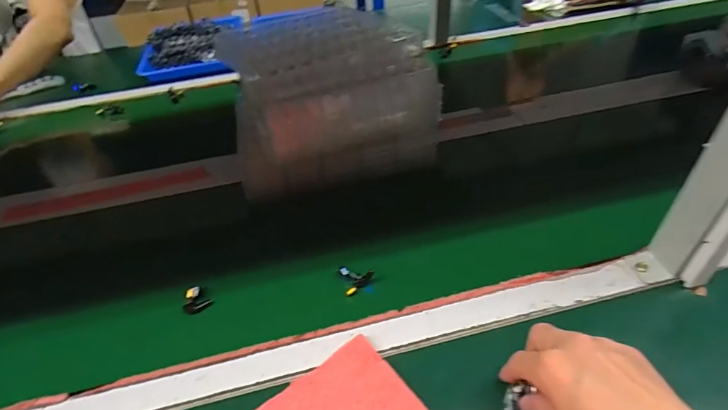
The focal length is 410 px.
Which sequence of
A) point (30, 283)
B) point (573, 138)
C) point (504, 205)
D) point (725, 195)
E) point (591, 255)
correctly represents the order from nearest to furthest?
point (725, 195), point (591, 255), point (573, 138), point (504, 205), point (30, 283)

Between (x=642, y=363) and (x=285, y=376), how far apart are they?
0.307 m

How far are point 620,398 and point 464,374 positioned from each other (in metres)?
0.176

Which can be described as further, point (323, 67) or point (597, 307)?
point (323, 67)

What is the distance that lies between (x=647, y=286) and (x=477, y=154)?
59.6cm

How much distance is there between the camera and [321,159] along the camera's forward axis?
0.610 m

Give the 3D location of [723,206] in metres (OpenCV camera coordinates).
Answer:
(0.340, 0.001, 0.394)

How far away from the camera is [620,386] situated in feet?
0.914

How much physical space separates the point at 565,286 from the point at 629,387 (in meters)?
0.195

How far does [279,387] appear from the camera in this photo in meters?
0.403

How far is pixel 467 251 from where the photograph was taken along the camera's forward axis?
1.797 ft

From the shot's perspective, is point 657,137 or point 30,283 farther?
point 30,283

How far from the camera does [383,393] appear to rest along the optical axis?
381 millimetres

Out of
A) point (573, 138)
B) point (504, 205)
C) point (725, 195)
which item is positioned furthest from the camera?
point (504, 205)

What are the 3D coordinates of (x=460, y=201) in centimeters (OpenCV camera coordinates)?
(24.6, -1.1, 105.4)

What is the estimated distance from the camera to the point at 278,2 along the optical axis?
2.173m

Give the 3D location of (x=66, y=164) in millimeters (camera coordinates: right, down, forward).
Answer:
(-848, -115, 1163)

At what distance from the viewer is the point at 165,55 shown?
39.05 inches

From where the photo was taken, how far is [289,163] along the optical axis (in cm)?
56.6

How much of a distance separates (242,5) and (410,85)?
1.994 meters

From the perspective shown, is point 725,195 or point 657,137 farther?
point 657,137

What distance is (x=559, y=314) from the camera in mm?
443

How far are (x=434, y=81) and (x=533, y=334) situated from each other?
1.184ft
